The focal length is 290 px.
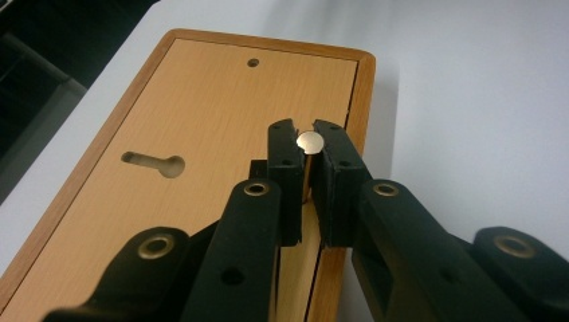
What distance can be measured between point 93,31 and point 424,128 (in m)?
1.66

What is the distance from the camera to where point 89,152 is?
0.12 meters

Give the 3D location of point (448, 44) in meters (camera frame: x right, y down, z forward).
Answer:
(0.089, -0.063, 0.157)

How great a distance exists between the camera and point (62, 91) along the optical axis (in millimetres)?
1382

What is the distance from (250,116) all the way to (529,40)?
0.14 meters

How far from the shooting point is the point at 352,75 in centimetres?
14.5

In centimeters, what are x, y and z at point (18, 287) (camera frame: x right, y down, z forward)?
(-9.0, 4.3, 9.8)

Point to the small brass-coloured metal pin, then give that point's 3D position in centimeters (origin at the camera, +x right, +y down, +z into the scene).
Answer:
(309, 148), at (0.8, -0.4, 9.1)

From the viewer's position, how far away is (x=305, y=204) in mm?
107

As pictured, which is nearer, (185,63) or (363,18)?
(185,63)

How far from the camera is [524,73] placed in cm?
12.9

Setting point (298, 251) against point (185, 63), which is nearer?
point (298, 251)

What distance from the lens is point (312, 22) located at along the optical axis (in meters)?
0.23

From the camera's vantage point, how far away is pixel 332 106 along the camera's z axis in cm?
13.8

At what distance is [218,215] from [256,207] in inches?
1.72

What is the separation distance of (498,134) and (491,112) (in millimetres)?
13

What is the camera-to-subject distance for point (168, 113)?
0.447ft
